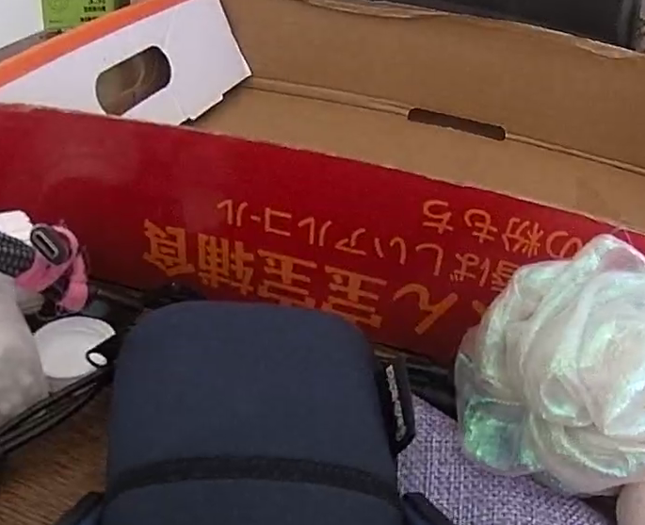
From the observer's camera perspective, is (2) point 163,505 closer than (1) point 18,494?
Yes

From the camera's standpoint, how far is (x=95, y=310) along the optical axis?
22.5 centimetres

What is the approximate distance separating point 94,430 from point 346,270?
0.292ft

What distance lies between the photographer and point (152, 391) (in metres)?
0.139

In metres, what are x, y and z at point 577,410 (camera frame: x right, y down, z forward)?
(0.057, 0.031, 0.145)

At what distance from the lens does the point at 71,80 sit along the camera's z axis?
0.290 meters

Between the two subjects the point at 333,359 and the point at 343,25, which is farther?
the point at 343,25

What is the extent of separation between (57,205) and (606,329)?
18.7 centimetres

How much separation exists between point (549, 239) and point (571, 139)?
23.0 centimetres

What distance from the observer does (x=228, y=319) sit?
0.158 m

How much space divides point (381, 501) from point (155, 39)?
0.298 m

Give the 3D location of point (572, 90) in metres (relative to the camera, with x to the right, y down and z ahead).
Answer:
(0.141, -0.099, 0.372)

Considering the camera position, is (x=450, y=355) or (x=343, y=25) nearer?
(x=450, y=355)

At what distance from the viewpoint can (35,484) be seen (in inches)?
6.87

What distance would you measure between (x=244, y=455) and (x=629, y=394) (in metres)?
0.084

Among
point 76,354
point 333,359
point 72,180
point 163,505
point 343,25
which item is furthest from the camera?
point 343,25

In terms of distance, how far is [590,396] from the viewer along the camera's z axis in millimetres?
144

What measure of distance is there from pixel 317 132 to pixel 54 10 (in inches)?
12.99

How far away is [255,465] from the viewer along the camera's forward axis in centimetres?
12.2

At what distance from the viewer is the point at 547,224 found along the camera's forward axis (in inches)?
7.13

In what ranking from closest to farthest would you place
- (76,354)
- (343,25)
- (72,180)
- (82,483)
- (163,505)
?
(163,505)
(82,483)
(76,354)
(72,180)
(343,25)

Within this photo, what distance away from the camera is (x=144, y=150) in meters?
0.213

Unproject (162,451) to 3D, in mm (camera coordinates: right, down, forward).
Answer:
(-30, 35, 125)
